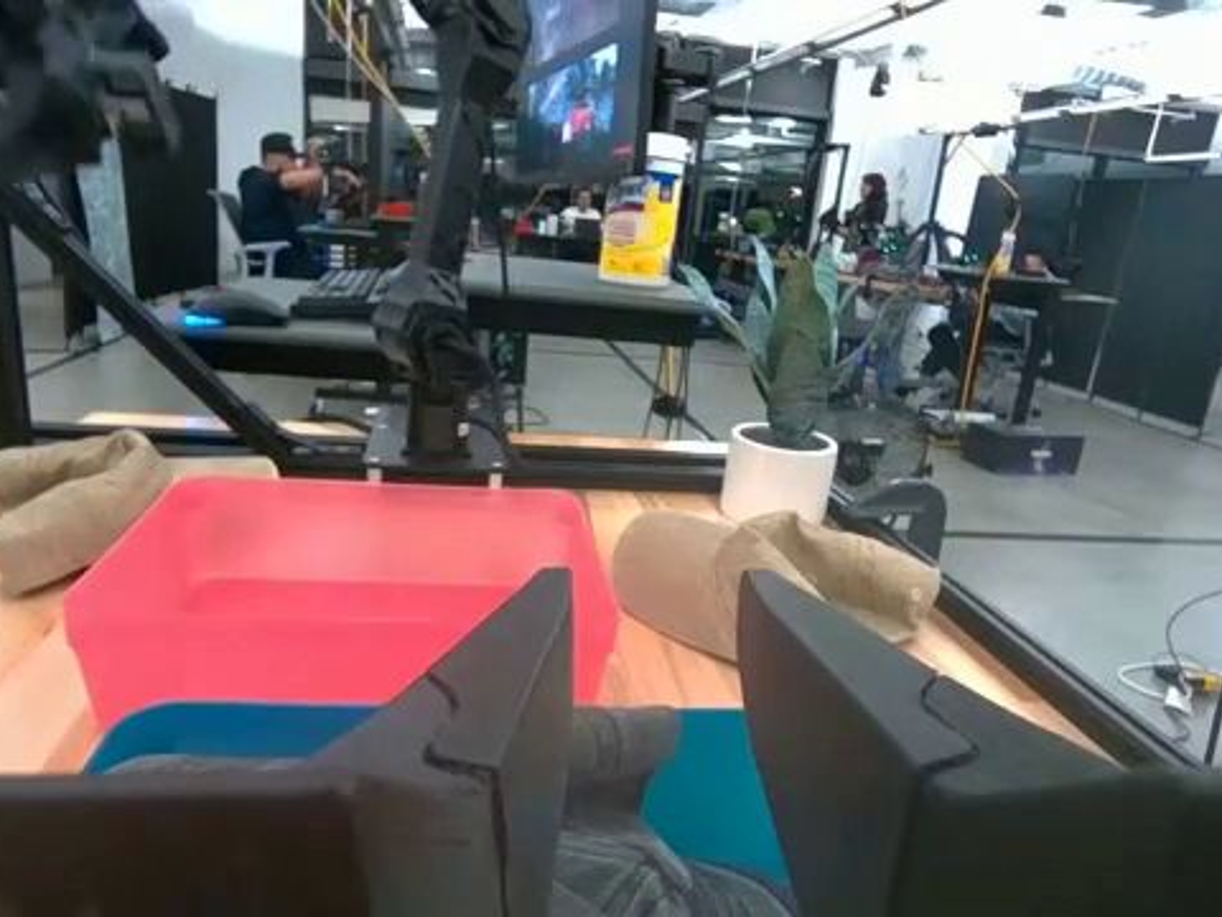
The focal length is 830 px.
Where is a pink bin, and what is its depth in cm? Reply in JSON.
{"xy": [283, 589], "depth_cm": 53.0}
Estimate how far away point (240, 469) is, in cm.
69.1
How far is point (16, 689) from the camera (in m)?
0.417
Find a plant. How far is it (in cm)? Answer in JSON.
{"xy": [782, 334], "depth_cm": 66.7}
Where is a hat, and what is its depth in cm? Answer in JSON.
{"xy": [686, 556], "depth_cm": 56.0}
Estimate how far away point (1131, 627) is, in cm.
253.2
